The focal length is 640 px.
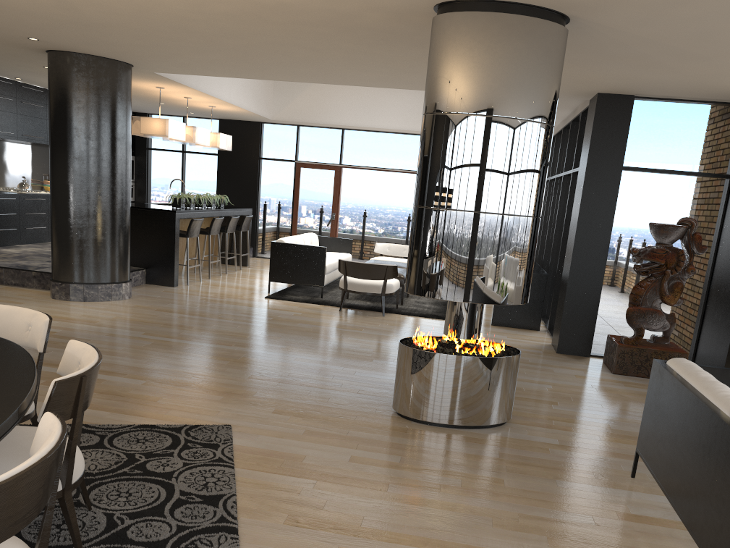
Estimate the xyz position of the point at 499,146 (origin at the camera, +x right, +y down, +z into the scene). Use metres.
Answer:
(0.85, -0.80, 4.12)

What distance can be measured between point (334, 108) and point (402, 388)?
890 cm

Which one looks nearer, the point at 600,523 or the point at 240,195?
the point at 600,523

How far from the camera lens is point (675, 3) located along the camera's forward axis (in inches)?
148

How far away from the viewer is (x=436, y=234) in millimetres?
4236

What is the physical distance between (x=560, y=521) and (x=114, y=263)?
6.20 m

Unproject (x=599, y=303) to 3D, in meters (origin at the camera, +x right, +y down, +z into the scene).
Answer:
(2.55, 0.33, 6.95)

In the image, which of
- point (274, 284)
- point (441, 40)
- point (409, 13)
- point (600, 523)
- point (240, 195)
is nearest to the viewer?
point (600, 523)

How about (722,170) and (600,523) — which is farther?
(722,170)

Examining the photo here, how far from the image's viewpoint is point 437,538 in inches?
114

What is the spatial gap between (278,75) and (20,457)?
5.84 meters

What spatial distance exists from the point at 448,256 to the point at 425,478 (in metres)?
1.46

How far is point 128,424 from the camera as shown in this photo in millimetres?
3888

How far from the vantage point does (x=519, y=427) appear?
4512mm

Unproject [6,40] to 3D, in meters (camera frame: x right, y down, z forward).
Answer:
(-3.70, -2.39, 6.86)

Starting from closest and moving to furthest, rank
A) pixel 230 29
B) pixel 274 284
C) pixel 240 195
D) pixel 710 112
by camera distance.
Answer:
1. pixel 230 29
2. pixel 710 112
3. pixel 274 284
4. pixel 240 195

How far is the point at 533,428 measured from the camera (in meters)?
4.51

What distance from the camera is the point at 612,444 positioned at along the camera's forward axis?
14.2 feet

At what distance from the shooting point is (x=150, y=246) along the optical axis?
905 cm

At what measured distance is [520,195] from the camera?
421 centimetres

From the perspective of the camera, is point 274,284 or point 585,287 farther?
point 274,284

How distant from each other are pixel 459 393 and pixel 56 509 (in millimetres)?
2554

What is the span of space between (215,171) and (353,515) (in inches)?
452
